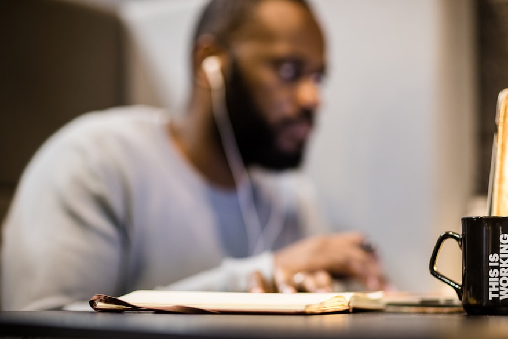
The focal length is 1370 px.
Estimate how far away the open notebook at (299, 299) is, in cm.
131.2
